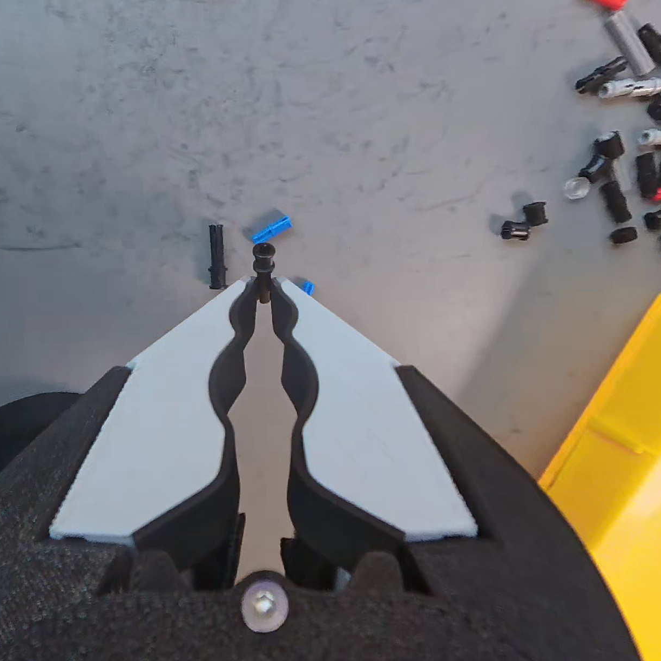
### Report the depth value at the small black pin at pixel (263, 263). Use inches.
5 inches

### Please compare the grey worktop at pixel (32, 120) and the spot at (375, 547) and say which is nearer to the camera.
The spot at (375, 547)

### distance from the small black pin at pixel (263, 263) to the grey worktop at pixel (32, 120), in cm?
10 centimeters

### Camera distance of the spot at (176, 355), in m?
0.09 meters

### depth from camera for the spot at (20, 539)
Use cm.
6 centimeters

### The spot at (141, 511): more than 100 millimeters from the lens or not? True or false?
False

